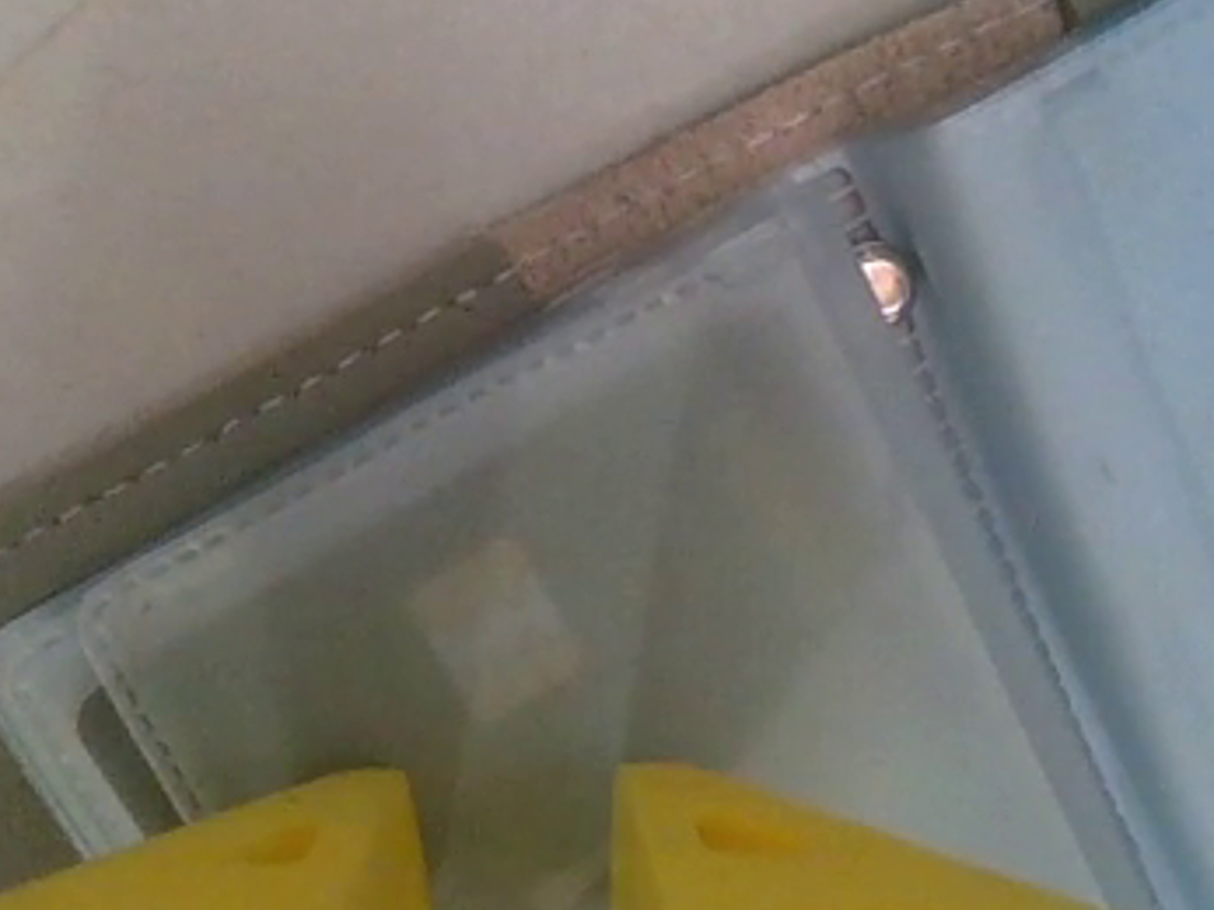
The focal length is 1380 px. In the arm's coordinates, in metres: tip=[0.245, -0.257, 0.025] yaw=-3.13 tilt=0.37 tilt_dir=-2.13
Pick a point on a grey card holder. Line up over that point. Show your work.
Grey card holder: at (1145, 568)
Where the gripper would land: (489, 798)
Error right in the picture ≈ 0.052 m
Error up in the picture ≈ 0.013 m
Picture right, in the arm's axes = (cos(yaw), sin(yaw)) = (cos(-3.13), sin(-3.13)) = (-1.000, -0.012)
Picture up, in the arm's axes = (-sin(yaw), cos(yaw)) = (0.012, -1.000)
Move = error right × picture right + error up × picture up = 0.052 × (-1.000, -0.012) + 0.013 × (0.012, -1.000) = (-0.052, -0.014) m
New position = tip + move = (0.245, -0.257) + (-0.052, -0.014) = (0.193, -0.271) m
Length of the move = √((-0.052)² + (-0.014)²) = 0.054 m
Lined up already (within 0.02 m)? 0.054 ≥ 0.02, so no
